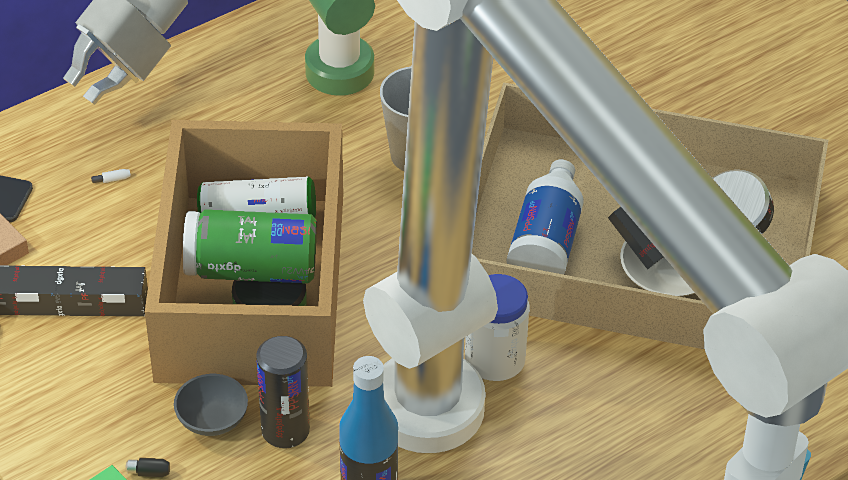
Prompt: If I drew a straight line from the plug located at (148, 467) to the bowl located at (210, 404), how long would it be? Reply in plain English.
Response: I get 0.12m.

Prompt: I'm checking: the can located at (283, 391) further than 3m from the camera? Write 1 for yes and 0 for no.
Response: 0

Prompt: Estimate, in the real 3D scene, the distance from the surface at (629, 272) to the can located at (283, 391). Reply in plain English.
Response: Close to 0.47m.

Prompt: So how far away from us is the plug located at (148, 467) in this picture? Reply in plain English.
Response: Roughly 2.25m.

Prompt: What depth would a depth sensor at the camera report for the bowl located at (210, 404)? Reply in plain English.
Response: About 2.33m from the camera.

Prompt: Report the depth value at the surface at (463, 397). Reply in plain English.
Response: About 2.30m from the camera.

